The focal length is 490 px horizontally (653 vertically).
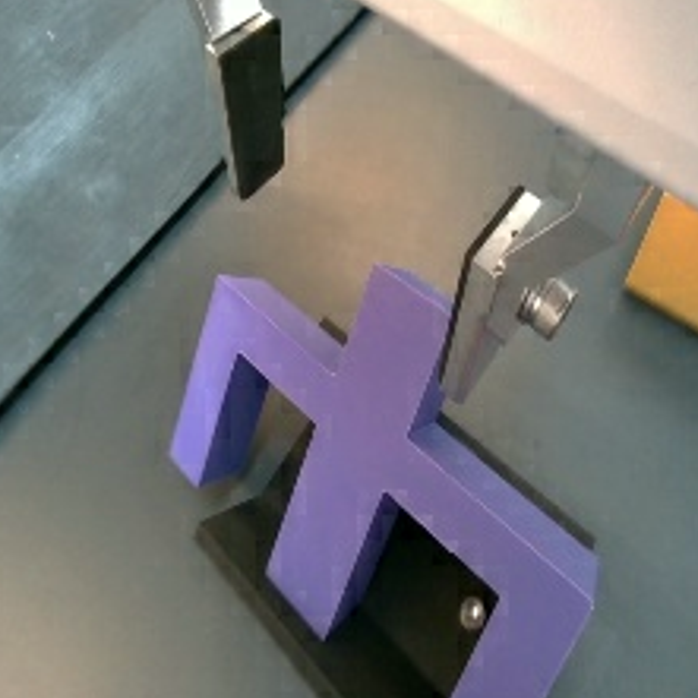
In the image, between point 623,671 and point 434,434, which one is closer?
point 434,434

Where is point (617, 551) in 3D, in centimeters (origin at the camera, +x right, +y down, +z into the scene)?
(11.3, 6.4, 21.1)

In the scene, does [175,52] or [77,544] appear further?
[175,52]

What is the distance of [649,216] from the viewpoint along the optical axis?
28.1cm

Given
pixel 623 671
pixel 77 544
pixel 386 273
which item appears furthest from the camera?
pixel 77 544

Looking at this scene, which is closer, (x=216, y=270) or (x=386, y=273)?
(x=386, y=273)

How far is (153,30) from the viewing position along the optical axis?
30.9 centimetres

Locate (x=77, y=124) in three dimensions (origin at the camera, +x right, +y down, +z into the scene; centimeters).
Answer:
(-16.3, -10.1, 28.7)

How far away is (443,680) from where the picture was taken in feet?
0.631

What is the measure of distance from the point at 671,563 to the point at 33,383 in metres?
0.332

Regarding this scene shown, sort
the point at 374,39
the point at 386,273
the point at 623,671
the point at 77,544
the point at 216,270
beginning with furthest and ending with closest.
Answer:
1. the point at 374,39
2. the point at 216,270
3. the point at 77,544
4. the point at 623,671
5. the point at 386,273

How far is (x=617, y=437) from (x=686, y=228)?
0.074 metres

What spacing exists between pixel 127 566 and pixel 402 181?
227 millimetres

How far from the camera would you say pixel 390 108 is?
1.128 feet

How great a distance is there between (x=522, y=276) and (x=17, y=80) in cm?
30.1

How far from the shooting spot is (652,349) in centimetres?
24.8

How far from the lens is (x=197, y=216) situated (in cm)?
32.1

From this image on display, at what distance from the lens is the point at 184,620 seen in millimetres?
216

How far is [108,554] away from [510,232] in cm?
21.7

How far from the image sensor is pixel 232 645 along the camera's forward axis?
21.0 centimetres

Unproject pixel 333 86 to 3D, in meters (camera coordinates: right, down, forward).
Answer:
(-0.012, -0.143, 0.360)

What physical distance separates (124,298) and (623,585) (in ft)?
0.936

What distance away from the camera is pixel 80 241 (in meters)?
0.285
